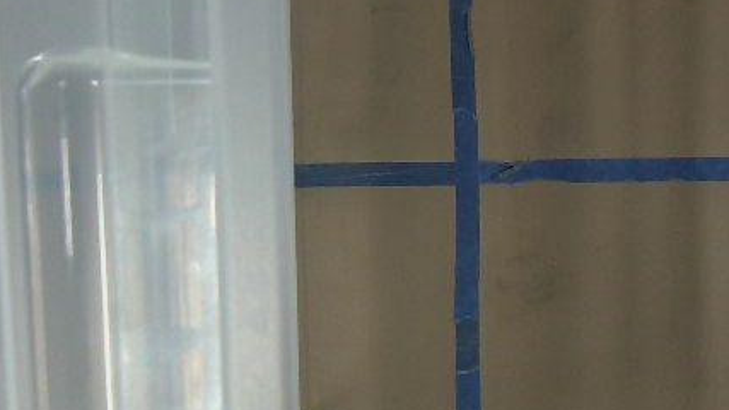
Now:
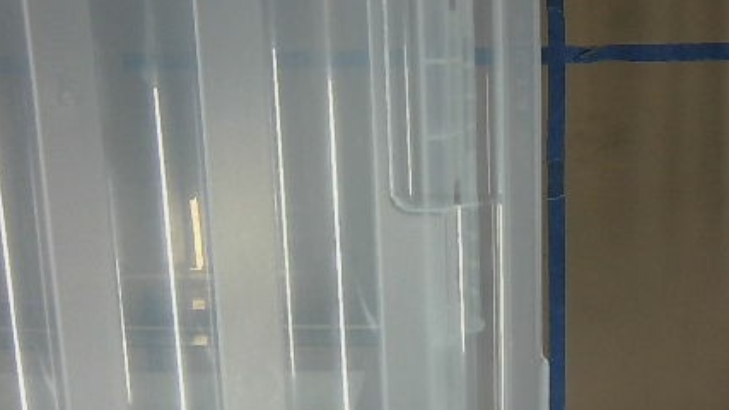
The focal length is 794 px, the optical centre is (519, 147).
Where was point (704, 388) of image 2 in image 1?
out of view
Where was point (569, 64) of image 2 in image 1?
[485, 185]
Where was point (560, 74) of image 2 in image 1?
[473, 198]
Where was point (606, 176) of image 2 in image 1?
[538, 341]
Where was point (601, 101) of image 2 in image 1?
[530, 237]
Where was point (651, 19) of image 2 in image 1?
[596, 125]
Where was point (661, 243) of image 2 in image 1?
out of view
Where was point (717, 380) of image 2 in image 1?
out of view
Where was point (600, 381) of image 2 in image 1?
out of view
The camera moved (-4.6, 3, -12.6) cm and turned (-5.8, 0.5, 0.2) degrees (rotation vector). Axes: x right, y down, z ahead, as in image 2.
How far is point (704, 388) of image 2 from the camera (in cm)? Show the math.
In image 1: out of view, so can't triangulate
Depth: about 49.1 cm
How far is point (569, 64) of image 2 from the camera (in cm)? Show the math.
In image 1: (485, 185)
Lens distortion: small
With the camera's turn undone = (485, 185) rotated by (5.8, -0.5, -0.2) degrees = (478, 105)
Parallax in x = 478 - 569 = -91 px
Pixels from centre = 478 - 519 = -41 px
Depth = (focal length * move right - pixels from centre * move ahead) / parallax = (794 * (-4.6) - (-41) * (-12.6)) / (-91) = (-3652.4 - 516.6) / (-91) = -4169 / (-91) = 45.8 cm
